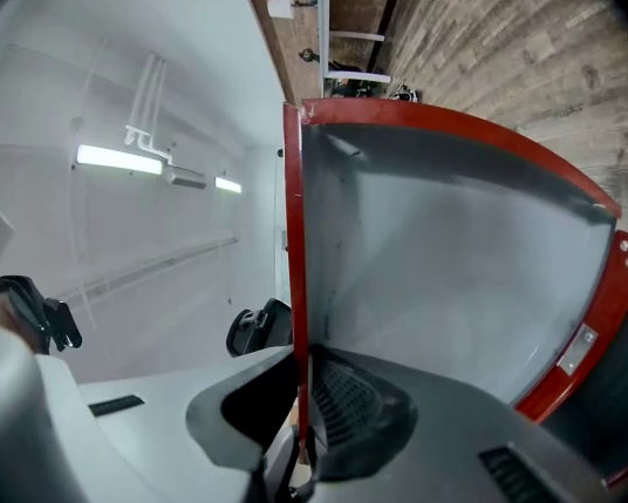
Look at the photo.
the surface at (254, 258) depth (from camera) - 5.71 m
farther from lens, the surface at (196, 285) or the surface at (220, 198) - The surface at (220, 198)
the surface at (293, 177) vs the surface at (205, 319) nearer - The surface at (293, 177)
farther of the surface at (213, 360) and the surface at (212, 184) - The surface at (213, 360)
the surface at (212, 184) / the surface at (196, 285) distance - 2.28 m
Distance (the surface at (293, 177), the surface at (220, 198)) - 5.09 m
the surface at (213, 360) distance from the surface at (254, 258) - 3.38 m
